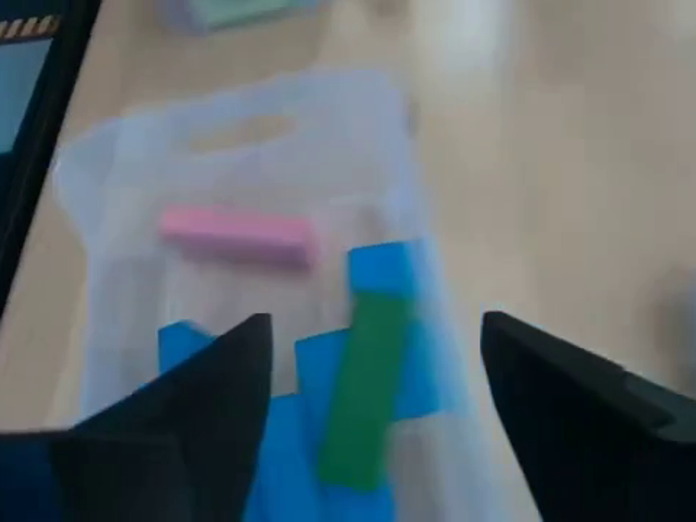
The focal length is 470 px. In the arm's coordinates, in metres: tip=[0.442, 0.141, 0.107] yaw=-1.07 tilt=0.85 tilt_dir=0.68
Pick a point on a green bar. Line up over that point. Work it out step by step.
Green bar: pixel (366, 383)
Spot straight below the gripper: (400, 406)
Offset right in the picture ≈ -0.012 m
Offset up in the picture ≈ 0.008 m
Picture right, in the arm's axes = (cos(yaw), sin(yaw)) = (cos(-1.07), sin(-1.07)) = (0.480, -0.877)
Picture up, in the arm's axes = (-sin(yaw), cos(yaw)) = (0.877, 0.480)
Move = offset right × picture right + offset up × picture up = -0.012 × (0.480, -0.877) + 0.008 × (0.877, 0.480) = (0.001, 0.014) m
Goal = tip + move = (0.442, 0.141) + (0.001, 0.014) = (0.443, 0.155) m
Length of the move = √(0.001² + 0.014²) = 0.014 m
Lined up to begin with (within 0.02 m)? 0.014 < 0.02, so yes
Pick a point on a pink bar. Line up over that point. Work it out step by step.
Pink bar: pixel (235, 235)
Spot straight below the gripper: (400, 406)
Offset right in the picture ≈ -0.070 m
Offset up in the picture ≈ 0.078 m
Picture right, in the arm's axes = (cos(yaw), sin(yaw)) = (cos(-1.07), sin(-1.07)) = (0.480, -0.877)
Picture up, in the arm's axes = (-sin(yaw), cos(yaw)) = (0.877, 0.480)
Move = offset right × picture right + offset up × picture up = -0.070 × (0.480, -0.877) + 0.078 × (0.877, 0.480) = (0.035, 0.099) m
Goal = tip + move = (0.442, 0.141) + (0.035, 0.099) = (0.477, 0.240) m
Length of the move = √(0.035² + 0.099²) = 0.105 m
Lined up to begin with (within 0.02 m)? 0.105 ≥ 0.02, so no
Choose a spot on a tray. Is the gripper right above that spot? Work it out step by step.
Tray: pixel (113, 145)
Spot straight below the gripper: (400, 406)
Offset right in the picture ≈ -0.168 m
Offset up in the picture ≈ 0.167 m
Picture right, in the arm's axes = (cos(yaw), sin(yaw)) = (cos(-1.07), sin(-1.07)) = (0.480, -0.877)
Picture up, in the arm's axes = (-sin(yaw), cos(yaw)) = (0.877, 0.480)
Move = offset right × picture right + offset up × picture up = -0.168 × (0.480, -0.877) + 0.167 × (0.877, 0.480) = (0.066, 0.227) m
Goal = tip + move = (0.442, 0.141) + (0.066, 0.227) = (0.508, 0.368) m
Length of the move = √(0.066² + 0.227²) = 0.236 m
Lined up (within 0.02 m)? 0.236 ≥ 0.02, so no
